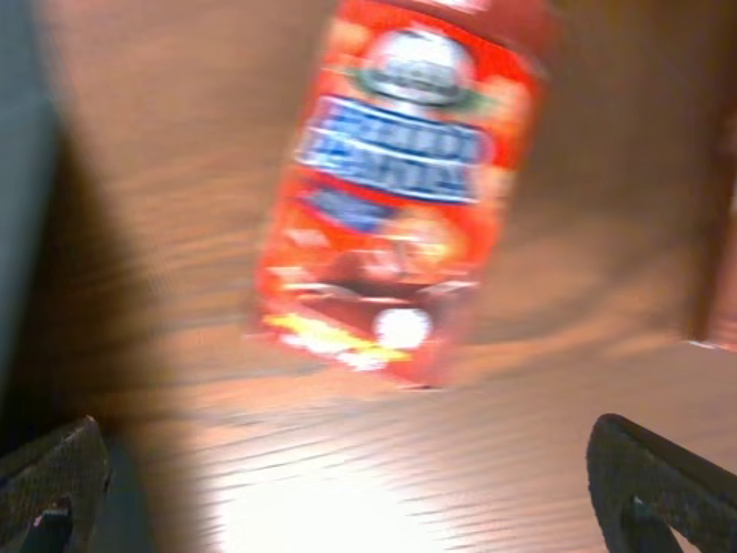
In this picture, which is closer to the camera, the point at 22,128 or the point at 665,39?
the point at 665,39

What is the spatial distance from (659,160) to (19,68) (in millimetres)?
291

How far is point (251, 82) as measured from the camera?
0.217m

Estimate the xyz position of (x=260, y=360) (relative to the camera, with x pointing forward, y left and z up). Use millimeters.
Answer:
(212, 47, -36)

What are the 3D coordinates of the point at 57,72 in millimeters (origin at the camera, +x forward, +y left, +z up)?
(230, 150, 98)

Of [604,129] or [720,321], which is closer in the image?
[720,321]

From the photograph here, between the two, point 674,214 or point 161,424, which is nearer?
point 674,214

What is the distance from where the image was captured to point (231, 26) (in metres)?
0.219

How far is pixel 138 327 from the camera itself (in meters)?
0.220

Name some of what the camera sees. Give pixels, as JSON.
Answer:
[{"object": "red glossy snack pouch", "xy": [407, 200]}]

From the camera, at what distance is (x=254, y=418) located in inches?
8.33

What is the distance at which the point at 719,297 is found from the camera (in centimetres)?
17.9

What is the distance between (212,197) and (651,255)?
0.180 m

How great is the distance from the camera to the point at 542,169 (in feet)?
0.655

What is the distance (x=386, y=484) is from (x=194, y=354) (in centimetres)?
9.9

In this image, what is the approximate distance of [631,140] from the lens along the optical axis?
7.71 inches

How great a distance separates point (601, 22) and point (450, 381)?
0.153 meters

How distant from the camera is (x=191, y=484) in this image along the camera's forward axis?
214mm
